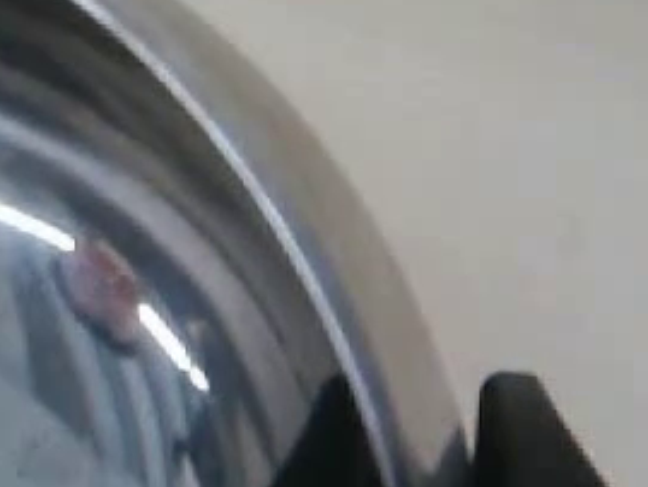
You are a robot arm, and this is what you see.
Please verify whether the lens is less than 0.3 m from point (393, 47). Reply YES or NO.
YES
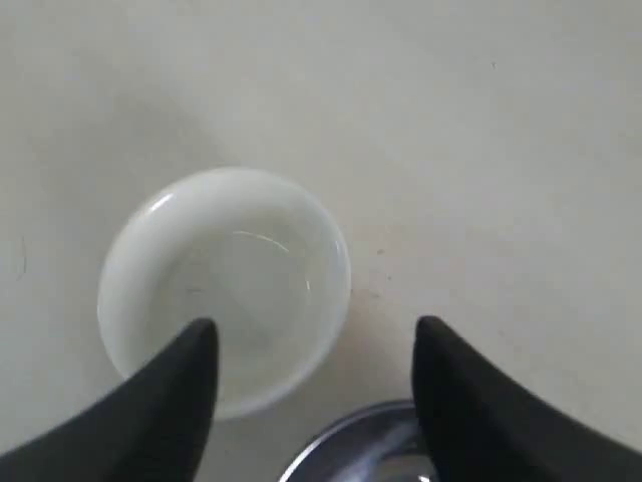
Please verify whether the lens is less than 0.2 m from point (424, 69). Reply YES or NO.
NO
